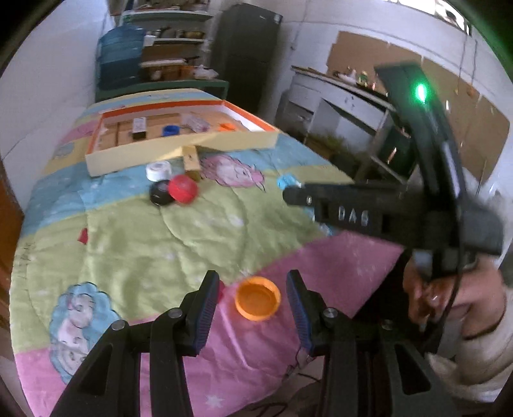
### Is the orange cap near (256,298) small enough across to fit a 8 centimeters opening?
Yes.

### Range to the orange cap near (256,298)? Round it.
13 centimeters.

